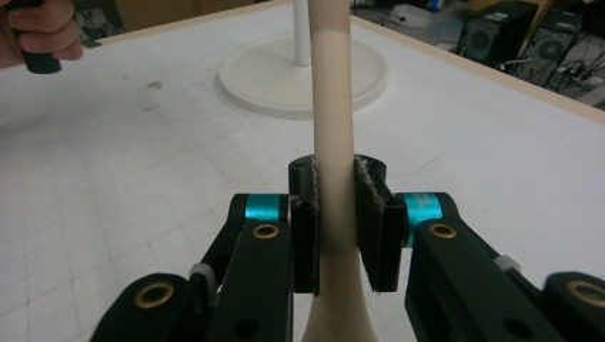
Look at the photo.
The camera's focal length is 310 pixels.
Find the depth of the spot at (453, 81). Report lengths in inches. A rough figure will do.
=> 15 in
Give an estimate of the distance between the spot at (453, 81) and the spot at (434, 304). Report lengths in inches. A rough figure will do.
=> 15 in
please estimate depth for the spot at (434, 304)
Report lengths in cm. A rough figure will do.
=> 6 cm
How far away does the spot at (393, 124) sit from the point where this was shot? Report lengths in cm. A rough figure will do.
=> 31 cm
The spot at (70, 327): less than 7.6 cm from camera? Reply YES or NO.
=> NO
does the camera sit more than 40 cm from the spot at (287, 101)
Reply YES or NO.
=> NO
